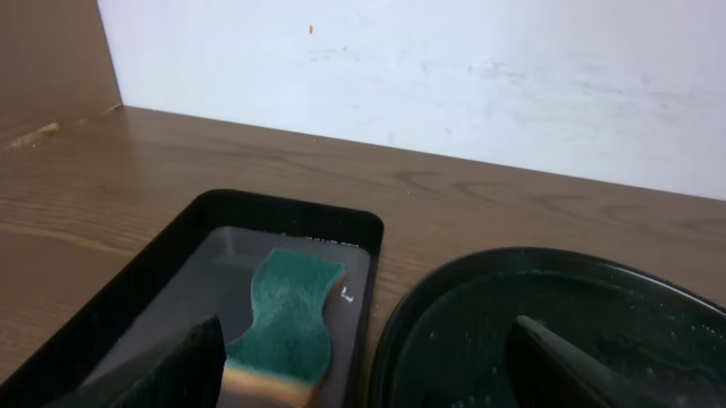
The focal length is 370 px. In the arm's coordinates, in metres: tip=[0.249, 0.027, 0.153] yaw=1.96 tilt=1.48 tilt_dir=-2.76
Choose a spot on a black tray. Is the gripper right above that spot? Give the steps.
Black tray: at (53, 372)
Where the gripper would land: below the image
Gap right in the image ≈ -0.173 m
Gap up in the image ≈ 0.070 m
Image right, in the arm's axes = (cos(yaw), sin(yaw)) = (cos(1.96), sin(1.96)) = (-0.379, 0.925)
Image up, in the arm's axes = (-sin(yaw), cos(yaw)) = (-0.925, -0.379)
Move = gap right × image right + gap up × image up = -0.173 × (-0.379, 0.925) + 0.070 × (-0.925, -0.379) = (0.001, -0.187) m
Target = tip + move = (0.249, 0.027) + (0.001, -0.187) = (0.250, -0.160) m
Distance to move = √(0.001² + (-0.187)²) = 0.187 m
Lined up (within 0.02 m)? 0.187 ≥ 0.02, so no
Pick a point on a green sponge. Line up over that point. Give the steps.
Green sponge: at (278, 356)
Where the gripper would land: below the image
Gap right in the image ≈ -0.042 m
Gap up in the image ≈ 0.087 m
Image right, in the arm's axes = (cos(yaw), sin(yaw)) = (cos(1.96), sin(1.96)) = (-0.379, 0.925)
Image up, in the arm's axes = (-sin(yaw), cos(yaw)) = (-0.925, -0.379)
Move = gap right × image right + gap up × image up = -0.042 × (-0.379, 0.925) + 0.087 × (-0.925, -0.379) = (-0.065, -0.072) m
Target = tip + move = (0.249, 0.027) + (-0.065, -0.072) = (0.184, -0.045) m
Distance to move = √((-0.065)² + (-0.072)²) = 0.097 m
Lined up already (within 0.02 m)? 0.097 ≥ 0.02, so no
